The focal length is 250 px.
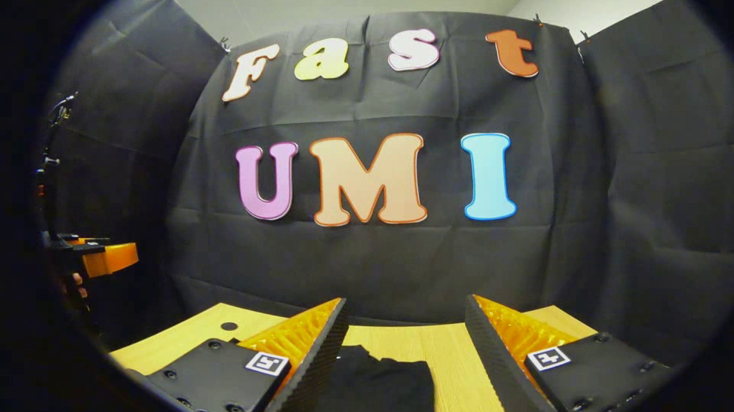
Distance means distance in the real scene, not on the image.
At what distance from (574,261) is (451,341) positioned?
1.776 ft

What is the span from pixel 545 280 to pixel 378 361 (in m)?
0.616

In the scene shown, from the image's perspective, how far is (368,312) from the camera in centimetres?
78.4

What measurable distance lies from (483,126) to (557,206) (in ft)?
1.272

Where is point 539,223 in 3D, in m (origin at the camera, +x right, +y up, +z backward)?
(0.543, -0.061, -0.665)

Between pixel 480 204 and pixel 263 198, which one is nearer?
pixel 480 204

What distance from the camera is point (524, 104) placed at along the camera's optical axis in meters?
0.687

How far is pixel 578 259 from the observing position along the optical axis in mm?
633

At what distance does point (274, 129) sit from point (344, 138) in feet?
0.963

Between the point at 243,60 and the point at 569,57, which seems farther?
the point at 243,60

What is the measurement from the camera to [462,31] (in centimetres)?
74.4

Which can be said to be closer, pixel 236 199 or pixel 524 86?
pixel 524 86

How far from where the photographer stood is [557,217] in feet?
2.140

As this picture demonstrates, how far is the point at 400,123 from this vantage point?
770mm

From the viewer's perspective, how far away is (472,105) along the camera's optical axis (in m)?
0.723

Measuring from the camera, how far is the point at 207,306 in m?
0.917

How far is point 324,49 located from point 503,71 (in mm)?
738

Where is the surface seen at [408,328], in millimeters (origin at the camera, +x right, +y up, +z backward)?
(112, -408, -656)

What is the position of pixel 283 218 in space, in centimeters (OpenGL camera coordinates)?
(-29.3, -4.8, -84.9)

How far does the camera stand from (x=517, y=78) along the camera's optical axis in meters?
0.692

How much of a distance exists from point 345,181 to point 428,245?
1.132 ft
